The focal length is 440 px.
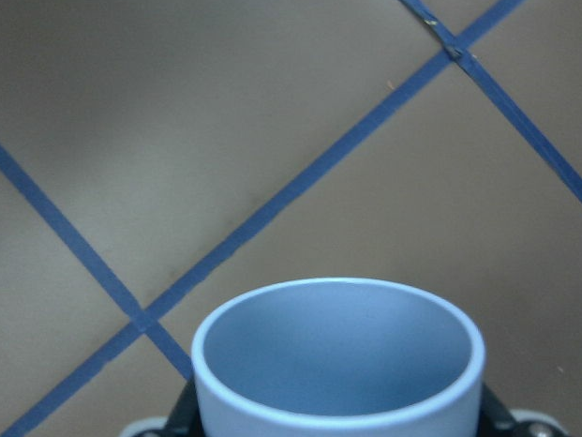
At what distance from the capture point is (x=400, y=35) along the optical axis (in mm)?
256

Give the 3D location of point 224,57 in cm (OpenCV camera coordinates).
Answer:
(-3.9, -9.3, 25.4)

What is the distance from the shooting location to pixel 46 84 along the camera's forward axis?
252 millimetres

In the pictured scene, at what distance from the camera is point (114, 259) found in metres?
0.25

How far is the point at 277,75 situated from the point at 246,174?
0.06 metres

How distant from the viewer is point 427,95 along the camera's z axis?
25.5 centimetres

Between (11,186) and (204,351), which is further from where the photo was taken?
(11,186)

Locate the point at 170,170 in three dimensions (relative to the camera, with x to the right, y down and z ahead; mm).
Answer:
(-69, -28, 250)

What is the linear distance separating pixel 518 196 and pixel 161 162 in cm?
20.8

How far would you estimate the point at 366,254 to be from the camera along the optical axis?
0.25 metres

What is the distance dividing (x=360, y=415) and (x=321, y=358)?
0.088ft

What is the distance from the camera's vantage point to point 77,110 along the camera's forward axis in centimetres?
25.1

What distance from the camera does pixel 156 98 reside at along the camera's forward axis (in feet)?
0.83

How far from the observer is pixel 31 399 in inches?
9.52

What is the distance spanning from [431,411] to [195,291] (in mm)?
165

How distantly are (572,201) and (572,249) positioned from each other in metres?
0.03

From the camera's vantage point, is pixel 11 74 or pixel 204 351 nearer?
pixel 204 351

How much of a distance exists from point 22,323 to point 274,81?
7.79 inches

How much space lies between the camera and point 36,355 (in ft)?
0.80

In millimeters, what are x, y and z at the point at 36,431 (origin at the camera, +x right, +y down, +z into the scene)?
(-142, 119, 241)

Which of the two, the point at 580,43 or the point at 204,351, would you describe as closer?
the point at 204,351
